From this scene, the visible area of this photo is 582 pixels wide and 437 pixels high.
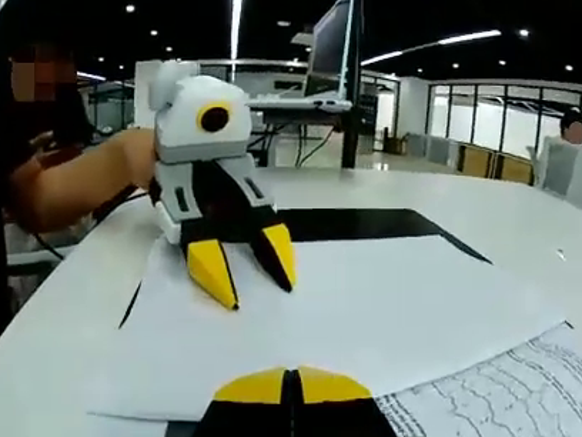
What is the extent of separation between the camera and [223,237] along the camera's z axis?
10.56 inches

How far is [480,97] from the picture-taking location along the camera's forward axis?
488.6 centimetres

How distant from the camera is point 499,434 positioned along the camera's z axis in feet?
0.248

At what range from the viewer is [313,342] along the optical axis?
0.148 metres

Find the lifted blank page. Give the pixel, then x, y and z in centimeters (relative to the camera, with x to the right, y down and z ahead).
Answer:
(347, 309), at (3.6, 5.7, 18.1)

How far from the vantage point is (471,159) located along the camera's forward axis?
507.5 cm

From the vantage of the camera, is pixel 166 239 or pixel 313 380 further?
pixel 166 239

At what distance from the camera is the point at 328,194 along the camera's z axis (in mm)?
469

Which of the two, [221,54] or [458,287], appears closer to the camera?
[458,287]

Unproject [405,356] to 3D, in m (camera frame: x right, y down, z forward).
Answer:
(0.059, 0.070, 0.134)

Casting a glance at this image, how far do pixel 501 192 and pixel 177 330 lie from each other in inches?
31.86

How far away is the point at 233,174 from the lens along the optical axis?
24.7cm

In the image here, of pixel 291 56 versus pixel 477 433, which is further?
pixel 291 56

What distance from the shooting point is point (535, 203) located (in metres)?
0.578

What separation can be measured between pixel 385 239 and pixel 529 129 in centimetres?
607.4

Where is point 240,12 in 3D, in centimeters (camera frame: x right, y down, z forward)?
(-77.4, -321.5, 380.6)

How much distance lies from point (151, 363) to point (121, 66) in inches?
294.69

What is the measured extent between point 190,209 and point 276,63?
6312mm
